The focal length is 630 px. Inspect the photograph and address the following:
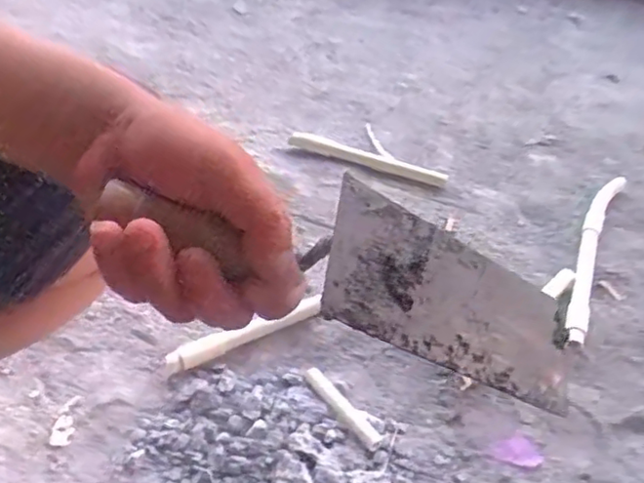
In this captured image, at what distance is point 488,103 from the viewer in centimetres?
106.4

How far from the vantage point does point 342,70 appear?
116.9 centimetres

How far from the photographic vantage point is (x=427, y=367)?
699mm

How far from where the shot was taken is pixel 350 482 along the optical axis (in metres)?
0.59

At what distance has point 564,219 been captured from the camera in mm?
876

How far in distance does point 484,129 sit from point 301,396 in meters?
0.57

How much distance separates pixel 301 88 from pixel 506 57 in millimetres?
366

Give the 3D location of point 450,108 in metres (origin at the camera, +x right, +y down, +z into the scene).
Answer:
(0.212, -0.219, 1.046)

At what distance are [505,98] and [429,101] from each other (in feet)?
0.41

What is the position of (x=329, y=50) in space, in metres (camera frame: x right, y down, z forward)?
(0.014, -0.363, 1.201)

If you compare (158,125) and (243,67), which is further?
(243,67)

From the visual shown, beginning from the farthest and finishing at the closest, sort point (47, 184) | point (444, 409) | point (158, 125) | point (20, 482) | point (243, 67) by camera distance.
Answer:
point (243, 67) > point (444, 409) > point (20, 482) > point (47, 184) > point (158, 125)

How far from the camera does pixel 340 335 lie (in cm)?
72.6

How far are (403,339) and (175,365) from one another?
0.45 meters

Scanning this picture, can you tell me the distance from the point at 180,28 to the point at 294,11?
0.24 m

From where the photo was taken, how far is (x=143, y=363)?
0.69 m

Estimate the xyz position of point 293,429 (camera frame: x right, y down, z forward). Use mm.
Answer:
(-29, 186, 626)

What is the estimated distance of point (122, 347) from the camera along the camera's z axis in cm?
69.9

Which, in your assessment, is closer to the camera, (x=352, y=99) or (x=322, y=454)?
(x=322, y=454)

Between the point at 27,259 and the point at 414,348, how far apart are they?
0.736 feet

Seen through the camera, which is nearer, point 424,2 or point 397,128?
point 397,128

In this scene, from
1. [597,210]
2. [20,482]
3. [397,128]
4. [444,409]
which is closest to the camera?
[20,482]

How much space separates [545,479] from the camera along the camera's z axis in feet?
2.04
